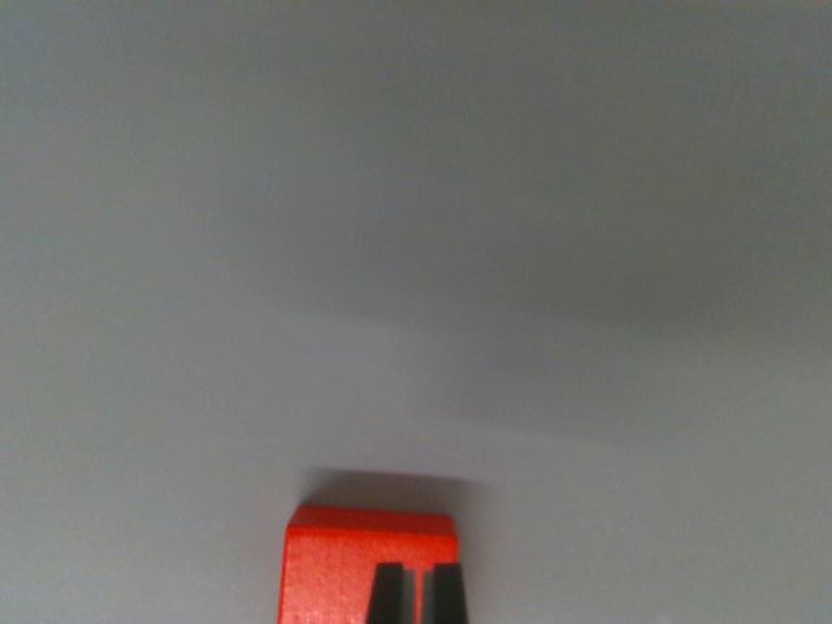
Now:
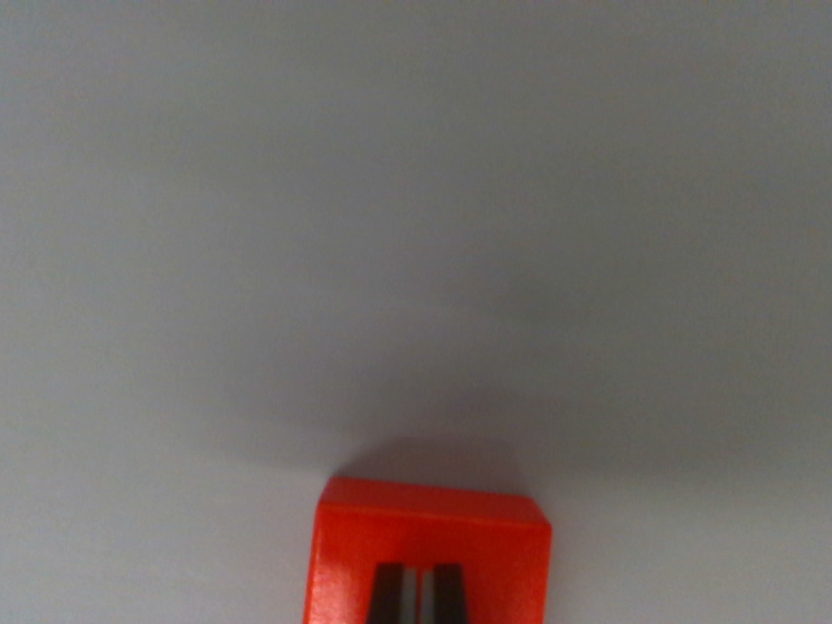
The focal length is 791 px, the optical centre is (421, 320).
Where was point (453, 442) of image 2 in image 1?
[389, 475]
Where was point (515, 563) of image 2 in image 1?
[431, 564]
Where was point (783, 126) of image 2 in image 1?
[625, 234]
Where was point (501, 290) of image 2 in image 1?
[421, 360]
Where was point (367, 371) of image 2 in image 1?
[323, 423]
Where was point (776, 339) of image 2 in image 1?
[626, 391]
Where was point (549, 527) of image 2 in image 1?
[456, 537]
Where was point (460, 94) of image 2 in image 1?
[387, 217]
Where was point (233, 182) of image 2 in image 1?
[219, 287]
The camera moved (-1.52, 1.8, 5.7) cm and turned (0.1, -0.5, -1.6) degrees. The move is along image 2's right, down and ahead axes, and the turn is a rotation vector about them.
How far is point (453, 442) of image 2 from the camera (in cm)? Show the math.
Same point in image 1: (389, 475)
Lens distortion: small
Corrected for the turn = (389, 475) rotated by (-0.1, 0.5, 1.6) degrees = (392, 476)
Shift in x = 392 - 453 = -61 px
Pixels from centre = 392 - 421 = -29 px
Depth = (focal length * move right - pixels from centre * move ahead) / shift = (791 * (-1.52) - (-29) * 5.7) / (-61) = (-1202.32 - (-165.3)) / (-61) = -1037.02 / (-61) = 17.0 cm
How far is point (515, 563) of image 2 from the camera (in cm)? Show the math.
Same point in image 1: (431, 564)
Lens distortion: small
Corrected for the turn = (431, 564) rotated by (-0.1, 0.5, 1.6) degrees = (431, 566)
Shift in x = 431 - 515 = -84 px
Pixels from centre = 431 - 421 = 10 px
Depth = (focal length * move right - pixels from centre * move ahead) / shift = (791 * (-1.52) - 10 * 5.7) / (-84) = (-1202.32 - 57) / (-84) = -1259.32 / (-84) = 15.0 cm
